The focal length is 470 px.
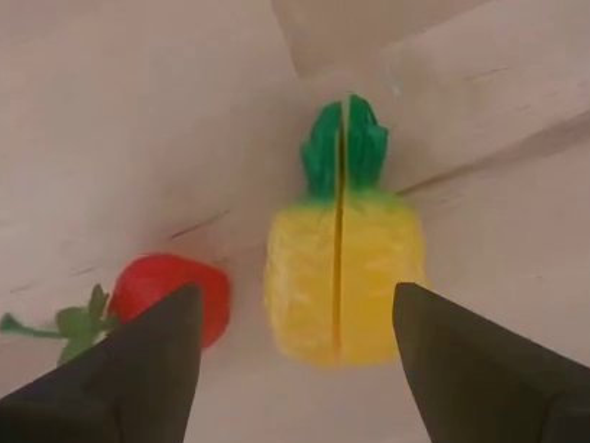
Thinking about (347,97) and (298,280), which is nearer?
(298,280)

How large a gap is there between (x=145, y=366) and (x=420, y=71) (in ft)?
0.435

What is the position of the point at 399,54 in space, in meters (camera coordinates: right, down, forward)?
(0.034, -0.055, 0.157)

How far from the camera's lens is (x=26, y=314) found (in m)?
0.173

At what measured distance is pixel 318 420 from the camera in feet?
0.618

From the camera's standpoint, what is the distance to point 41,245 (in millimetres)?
167

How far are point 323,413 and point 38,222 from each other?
0.132 meters

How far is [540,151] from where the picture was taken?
16.6 cm

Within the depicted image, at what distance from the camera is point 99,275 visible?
0.171 meters

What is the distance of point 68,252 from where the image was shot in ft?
0.552

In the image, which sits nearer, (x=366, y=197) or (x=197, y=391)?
(x=366, y=197)

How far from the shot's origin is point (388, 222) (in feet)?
0.433

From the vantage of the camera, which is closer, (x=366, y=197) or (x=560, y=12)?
(x=366, y=197)

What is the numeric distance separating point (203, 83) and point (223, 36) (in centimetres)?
1.7

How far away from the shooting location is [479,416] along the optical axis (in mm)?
75

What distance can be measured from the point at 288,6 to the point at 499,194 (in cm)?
9.7

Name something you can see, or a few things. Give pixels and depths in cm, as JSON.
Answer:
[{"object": "yellow toy pineapple", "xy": [341, 267], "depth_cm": 12.8}, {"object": "red strawberry", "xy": [155, 275], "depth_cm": 14.3}]

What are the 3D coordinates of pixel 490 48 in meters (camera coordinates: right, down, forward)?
(0.064, -0.057, 0.158)
